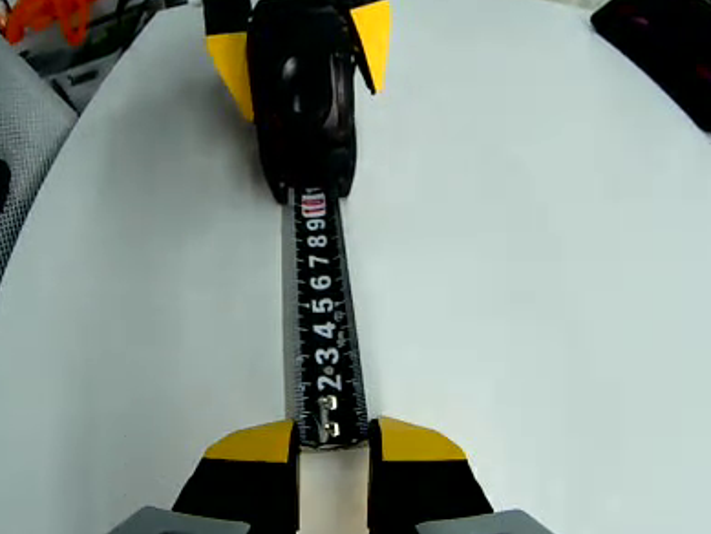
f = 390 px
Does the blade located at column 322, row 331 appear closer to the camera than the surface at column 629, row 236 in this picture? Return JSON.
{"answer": true}

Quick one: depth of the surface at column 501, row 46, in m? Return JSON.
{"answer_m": 0.297}

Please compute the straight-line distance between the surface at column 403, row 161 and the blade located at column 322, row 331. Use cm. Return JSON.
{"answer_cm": 11.5}

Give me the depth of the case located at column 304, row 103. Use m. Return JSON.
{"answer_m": 0.158}

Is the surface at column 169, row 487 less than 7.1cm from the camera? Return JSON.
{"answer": false}

